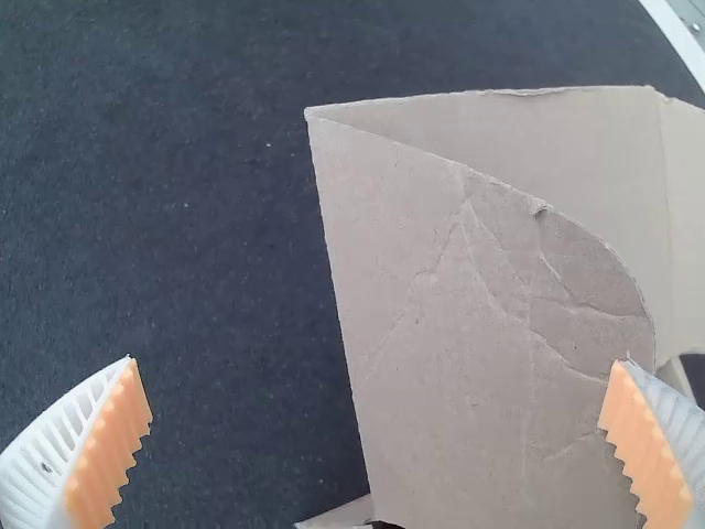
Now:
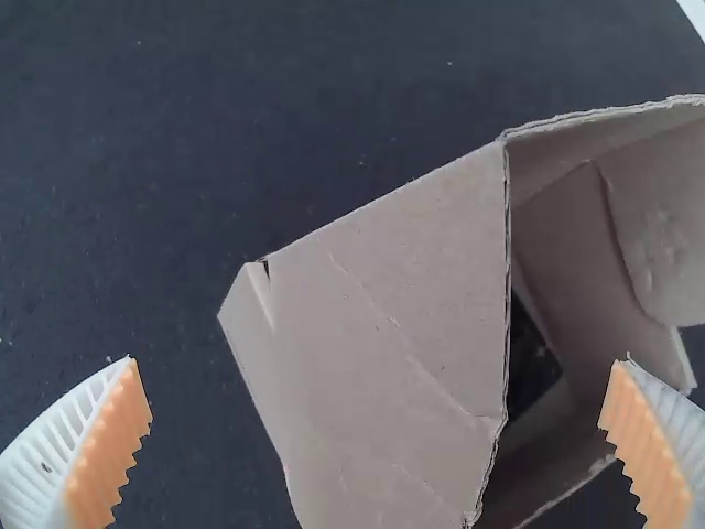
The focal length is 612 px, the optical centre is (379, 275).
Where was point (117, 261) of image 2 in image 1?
[184, 467]
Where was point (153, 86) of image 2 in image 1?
[205, 264]
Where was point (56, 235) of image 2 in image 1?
hidden
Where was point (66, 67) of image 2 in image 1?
[103, 232]
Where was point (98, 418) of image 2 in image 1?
on the gripper
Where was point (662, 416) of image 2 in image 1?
on the gripper
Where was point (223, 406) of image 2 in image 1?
out of view
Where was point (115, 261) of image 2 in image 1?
[181, 467]
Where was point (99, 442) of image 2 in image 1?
on the gripper
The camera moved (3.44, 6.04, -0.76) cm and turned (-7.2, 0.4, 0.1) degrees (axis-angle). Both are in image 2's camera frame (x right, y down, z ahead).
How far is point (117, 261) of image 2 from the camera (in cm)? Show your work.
In image 1: (184, 467)
Lens distortion: too large to triangulate
Depth ≈ 26.1 cm
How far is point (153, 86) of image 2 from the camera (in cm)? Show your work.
In image 1: (205, 264)
Lens distortion: too large to triangulate
Depth ≈ 29.2 cm
